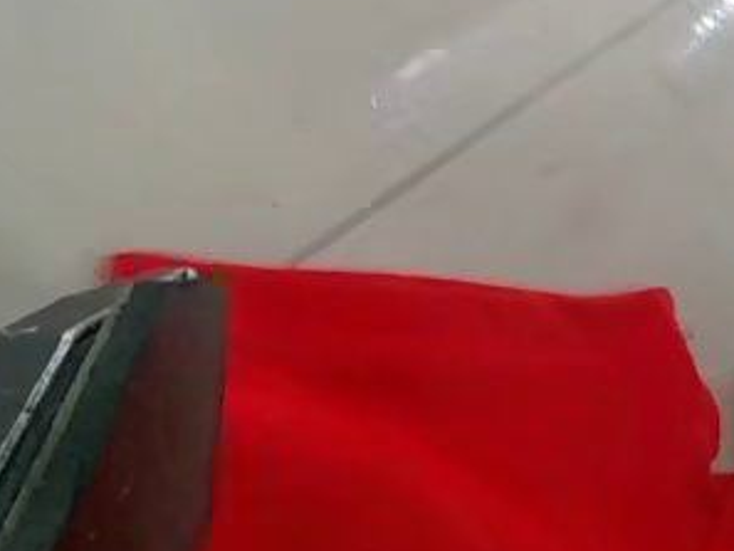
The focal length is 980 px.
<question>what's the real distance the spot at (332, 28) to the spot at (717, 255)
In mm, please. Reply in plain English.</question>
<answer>My estimate is 113mm.</answer>
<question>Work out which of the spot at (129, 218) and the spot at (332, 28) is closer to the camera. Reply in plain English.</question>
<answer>That's the spot at (129, 218).</answer>
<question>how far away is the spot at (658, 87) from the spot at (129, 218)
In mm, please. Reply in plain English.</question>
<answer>Looks like 159mm.</answer>
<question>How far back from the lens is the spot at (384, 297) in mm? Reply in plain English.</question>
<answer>Somewhere near 198mm.</answer>
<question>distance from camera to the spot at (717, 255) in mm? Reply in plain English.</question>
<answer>I'd say 245mm.</answer>
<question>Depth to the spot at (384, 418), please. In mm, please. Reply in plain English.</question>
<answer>185mm from the camera.</answer>
